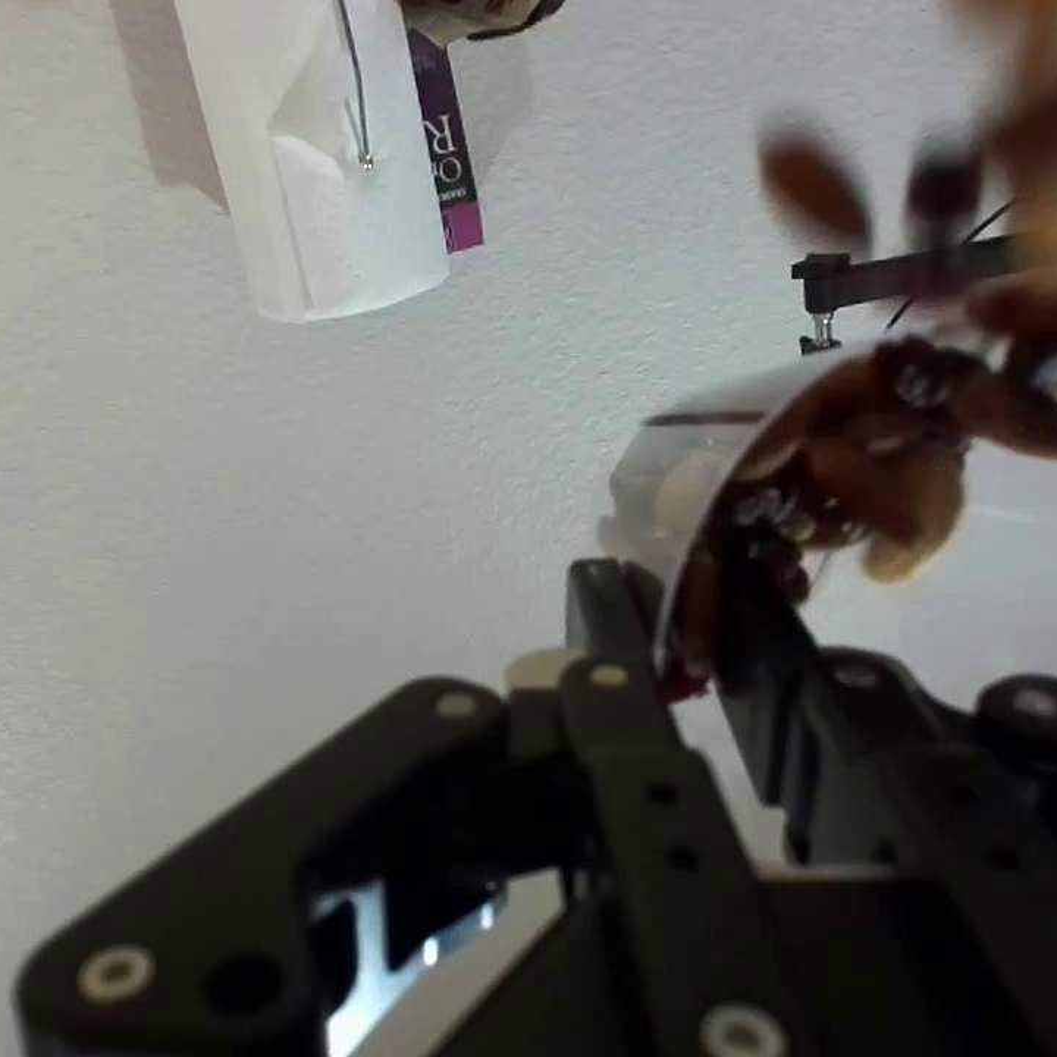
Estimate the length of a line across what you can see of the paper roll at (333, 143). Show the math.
Physical span: about 13.7 cm
Endpoints: (217, 166), (420, 126)
Apparent span = sqrt((420 - 217)^2 + (166 - 126)^2) = 207 px
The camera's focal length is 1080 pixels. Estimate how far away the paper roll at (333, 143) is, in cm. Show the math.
Depth = focal length * physical span / apparent span = 1080 * 13.7 / 207 = 71.5 cm
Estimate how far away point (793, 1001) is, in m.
0.072
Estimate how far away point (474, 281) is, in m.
0.958
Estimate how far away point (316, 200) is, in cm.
70.6
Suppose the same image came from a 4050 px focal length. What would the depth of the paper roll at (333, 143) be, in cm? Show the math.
Depth = focal length * physical span / apparent span = 4050 * 13.7 / 207 = 268.0 cm
